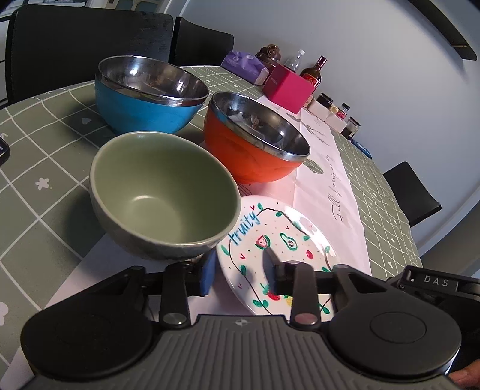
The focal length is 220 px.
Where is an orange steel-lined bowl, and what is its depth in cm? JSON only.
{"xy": [251, 144], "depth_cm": 19.8}
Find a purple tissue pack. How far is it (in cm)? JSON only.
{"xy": [244, 64], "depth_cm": 68.1}
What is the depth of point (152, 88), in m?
0.23
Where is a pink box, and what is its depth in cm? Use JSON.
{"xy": [288, 90], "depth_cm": 63.1}
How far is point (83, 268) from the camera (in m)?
0.11
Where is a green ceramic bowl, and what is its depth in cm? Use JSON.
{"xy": [162, 192], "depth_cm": 17.5}
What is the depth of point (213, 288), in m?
0.15
